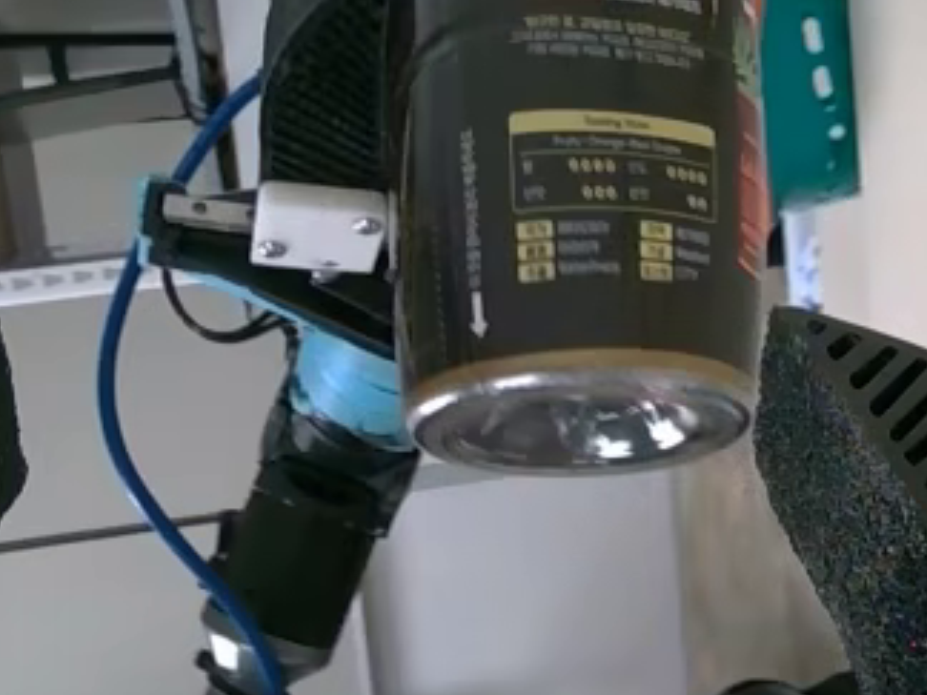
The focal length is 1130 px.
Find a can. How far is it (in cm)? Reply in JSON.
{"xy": [582, 173], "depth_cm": 17.3}
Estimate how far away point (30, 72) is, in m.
1.529
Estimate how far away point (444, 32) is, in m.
0.187
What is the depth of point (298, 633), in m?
0.460
